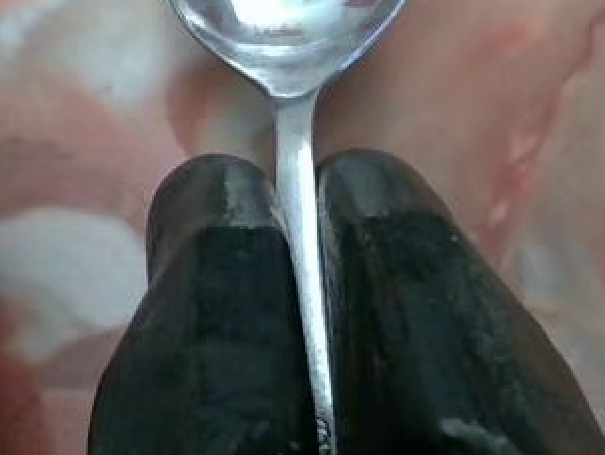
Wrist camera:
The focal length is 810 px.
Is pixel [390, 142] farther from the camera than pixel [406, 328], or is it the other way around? It would be pixel [390, 142].
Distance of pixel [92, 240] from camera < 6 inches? Yes
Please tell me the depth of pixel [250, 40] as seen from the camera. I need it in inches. Pixel [250, 40] sits about 4.3 inches away.
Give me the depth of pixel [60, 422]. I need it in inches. 3.8 inches from the camera.
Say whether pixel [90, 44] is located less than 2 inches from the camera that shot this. No
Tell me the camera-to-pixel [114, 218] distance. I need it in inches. About 4.5 inches from the camera.
